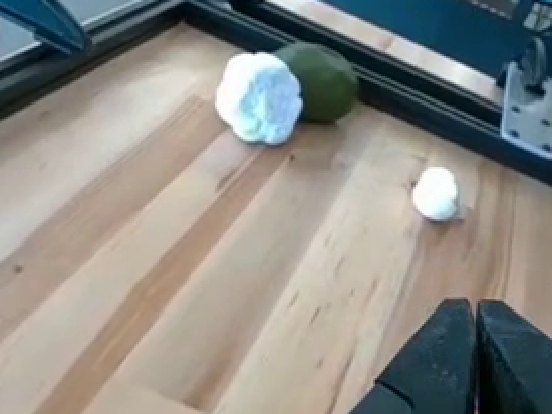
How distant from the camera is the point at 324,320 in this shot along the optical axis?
1.105ft

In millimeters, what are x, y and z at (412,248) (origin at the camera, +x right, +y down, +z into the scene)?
(86, 26, 403)

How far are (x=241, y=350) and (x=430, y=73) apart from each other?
0.367 meters

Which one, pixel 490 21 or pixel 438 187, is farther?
pixel 490 21

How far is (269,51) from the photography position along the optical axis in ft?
1.822

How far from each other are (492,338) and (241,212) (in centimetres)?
31.0

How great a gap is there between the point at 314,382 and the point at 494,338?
229 millimetres

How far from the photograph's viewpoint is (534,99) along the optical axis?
59.5cm

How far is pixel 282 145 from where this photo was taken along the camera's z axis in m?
0.459

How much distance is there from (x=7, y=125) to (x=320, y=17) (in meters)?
0.356

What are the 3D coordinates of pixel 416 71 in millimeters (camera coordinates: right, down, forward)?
(127, -123, 580)

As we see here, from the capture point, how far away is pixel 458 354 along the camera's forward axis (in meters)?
0.078

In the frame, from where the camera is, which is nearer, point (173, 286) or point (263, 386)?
point (263, 386)

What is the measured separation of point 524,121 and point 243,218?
29.7 centimetres

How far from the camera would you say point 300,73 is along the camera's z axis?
0.466 m

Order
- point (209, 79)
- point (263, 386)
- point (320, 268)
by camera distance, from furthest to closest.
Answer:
point (209, 79) → point (320, 268) → point (263, 386)

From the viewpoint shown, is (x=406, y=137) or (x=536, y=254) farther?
(x=406, y=137)

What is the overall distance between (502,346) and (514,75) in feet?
2.019

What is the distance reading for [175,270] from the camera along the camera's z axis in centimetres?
34.1

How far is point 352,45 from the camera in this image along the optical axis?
59.1 centimetres

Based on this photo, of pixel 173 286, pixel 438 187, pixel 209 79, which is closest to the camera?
pixel 173 286

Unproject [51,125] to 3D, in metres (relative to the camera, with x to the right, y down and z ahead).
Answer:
(-0.125, -0.046, 0.411)

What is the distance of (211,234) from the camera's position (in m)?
0.369
